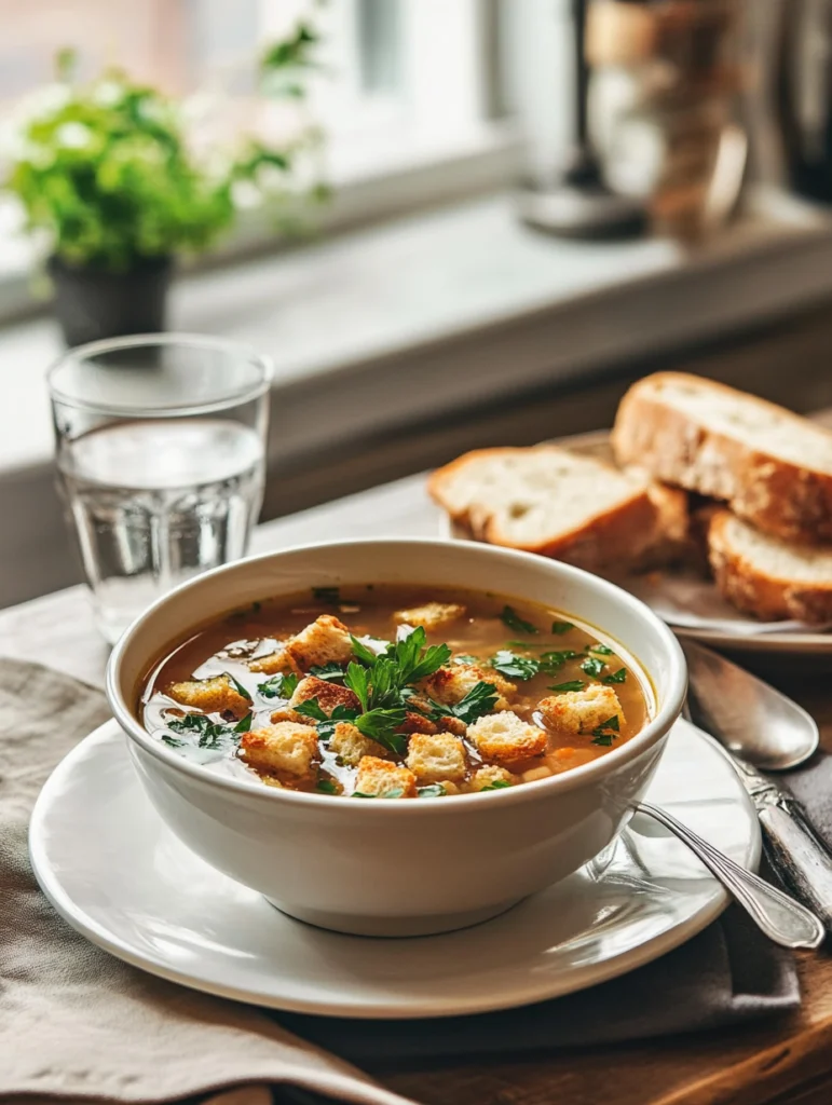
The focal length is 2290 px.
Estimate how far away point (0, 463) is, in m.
1.152
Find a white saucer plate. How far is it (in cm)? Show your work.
Pixel: (378, 976)
Edges: (46, 892), (721, 904)
Apparent size = √((721 − 46)² + (904 − 892)²) = 675 px
Physical size ≈ 17.9 cm
Distance from the camera = focal length × physical size ÷ apparent size = 2290 × 17.9 ÷ 675 = 60.7 cm
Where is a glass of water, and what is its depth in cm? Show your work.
Pixel: (158, 462)
Edges: (113, 641), (180, 336)
Apparent size = √((180 − 113)² + (641 − 336)²) = 312 px
Physical size ≈ 11.1 cm
Distance from the camera = focal length × physical size ÷ apparent size = 2290 × 11.1 ÷ 312 = 81.5 cm
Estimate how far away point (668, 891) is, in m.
0.616
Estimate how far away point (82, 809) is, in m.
0.655
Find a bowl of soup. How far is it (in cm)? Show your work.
Pixel: (395, 725)
Edges: (125, 725), (678, 717)
Apparent size = √((678 − 125)² + (725 − 717)²) = 553 px
Physical size ≈ 15.3 cm
Distance from the camera = focal length × physical size ÷ apparent size = 2290 × 15.3 ÷ 553 = 63.4 cm
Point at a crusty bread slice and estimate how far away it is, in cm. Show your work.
Pixel: (549, 505)
Edges: (430, 478), (653, 527)
Apparent size = √((653 − 430)² + (527 − 478)²) = 228 px
Physical size ≈ 8.9 cm
Distance from the camera = focal length × physical size ÷ apparent size = 2290 × 8.9 ÷ 228 = 89.4 cm
